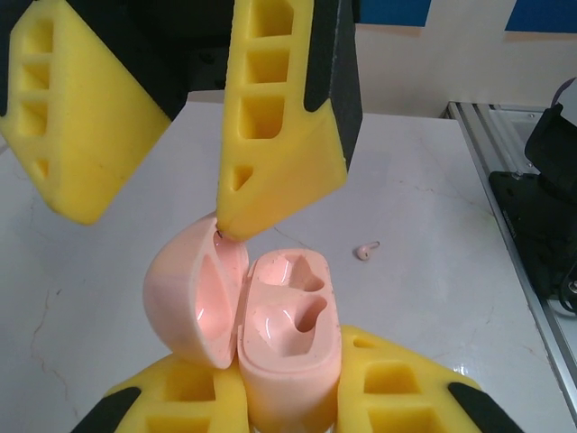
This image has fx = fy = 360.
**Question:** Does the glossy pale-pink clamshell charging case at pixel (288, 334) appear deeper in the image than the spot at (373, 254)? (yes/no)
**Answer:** No.

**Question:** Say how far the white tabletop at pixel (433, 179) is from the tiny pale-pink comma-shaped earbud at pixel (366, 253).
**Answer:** 17.7 cm or so.

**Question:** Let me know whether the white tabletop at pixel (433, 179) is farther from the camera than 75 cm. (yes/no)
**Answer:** No.

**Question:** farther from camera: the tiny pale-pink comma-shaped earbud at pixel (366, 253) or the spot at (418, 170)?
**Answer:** The spot at (418, 170) is further.

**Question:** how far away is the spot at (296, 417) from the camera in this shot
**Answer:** I'd say 6.4 cm.

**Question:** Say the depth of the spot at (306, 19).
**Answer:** About 7.8 cm.

